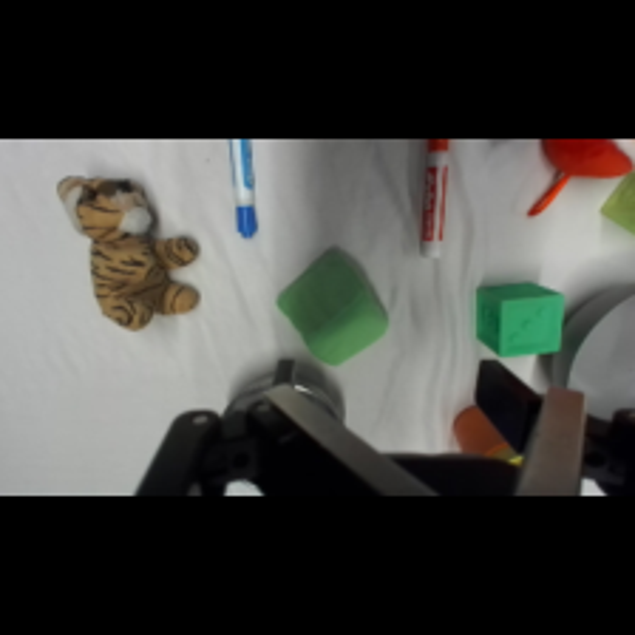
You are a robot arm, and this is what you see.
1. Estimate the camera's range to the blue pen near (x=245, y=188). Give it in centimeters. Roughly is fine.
31 centimeters
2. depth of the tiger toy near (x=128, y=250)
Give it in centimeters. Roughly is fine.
30 centimeters
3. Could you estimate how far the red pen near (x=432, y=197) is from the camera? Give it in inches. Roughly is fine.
12 inches
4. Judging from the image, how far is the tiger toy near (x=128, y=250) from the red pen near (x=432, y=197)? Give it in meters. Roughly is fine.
0.28 meters
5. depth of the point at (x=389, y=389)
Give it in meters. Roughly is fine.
0.39 meters
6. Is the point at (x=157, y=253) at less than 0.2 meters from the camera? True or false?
false
